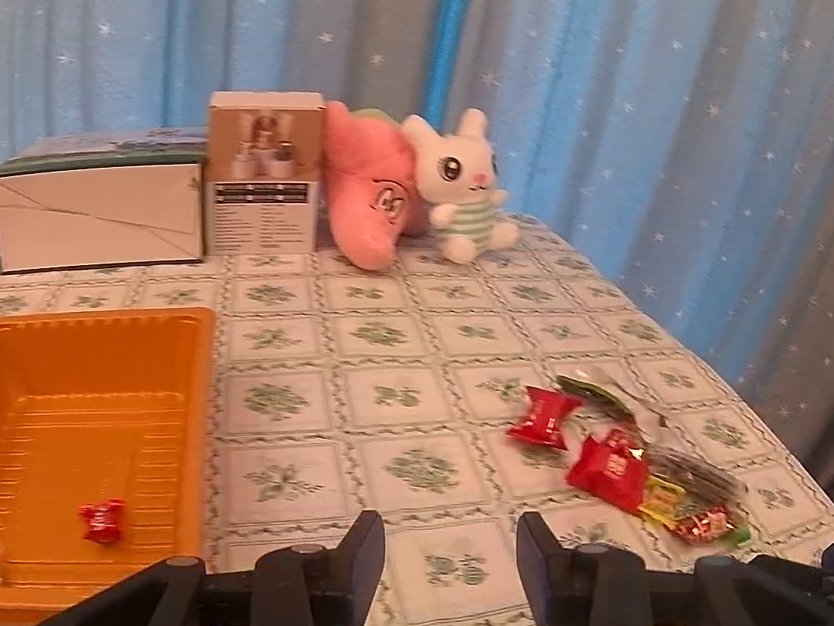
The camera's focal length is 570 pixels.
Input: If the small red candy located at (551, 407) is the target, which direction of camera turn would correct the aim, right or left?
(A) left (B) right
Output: (B)
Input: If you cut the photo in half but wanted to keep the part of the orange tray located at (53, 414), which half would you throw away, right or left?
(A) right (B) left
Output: (A)
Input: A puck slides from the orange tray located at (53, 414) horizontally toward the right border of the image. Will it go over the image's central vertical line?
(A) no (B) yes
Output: (B)
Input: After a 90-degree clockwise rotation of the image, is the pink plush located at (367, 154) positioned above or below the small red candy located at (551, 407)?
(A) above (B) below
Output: (A)
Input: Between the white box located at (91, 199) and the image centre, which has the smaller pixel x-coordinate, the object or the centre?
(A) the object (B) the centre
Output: (A)
